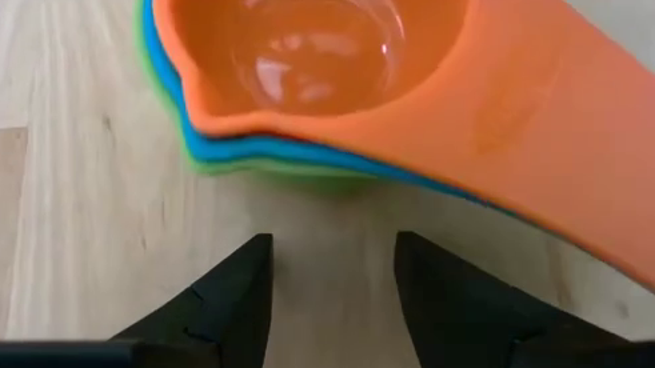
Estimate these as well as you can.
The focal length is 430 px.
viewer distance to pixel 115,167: 0.114 m
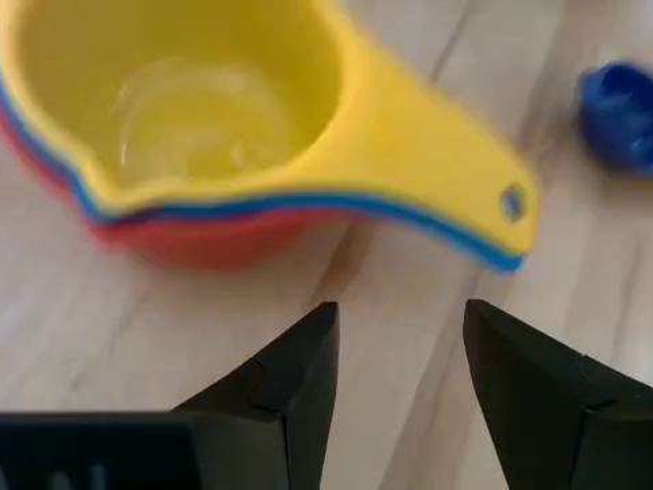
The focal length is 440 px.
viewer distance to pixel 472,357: 0.097 m
